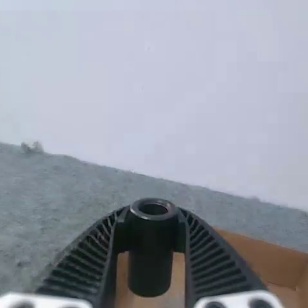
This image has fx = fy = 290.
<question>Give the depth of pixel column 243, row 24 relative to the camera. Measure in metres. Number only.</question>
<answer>0.382</answer>
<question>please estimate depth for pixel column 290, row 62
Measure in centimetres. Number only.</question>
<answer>38.5</answer>
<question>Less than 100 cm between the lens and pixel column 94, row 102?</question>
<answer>Yes.</answer>
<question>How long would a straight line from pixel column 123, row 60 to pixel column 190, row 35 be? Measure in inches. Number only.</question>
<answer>4.2</answer>
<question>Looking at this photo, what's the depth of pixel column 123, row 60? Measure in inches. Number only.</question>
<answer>17.4</answer>
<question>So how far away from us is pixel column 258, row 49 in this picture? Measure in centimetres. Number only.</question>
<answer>38.9</answer>
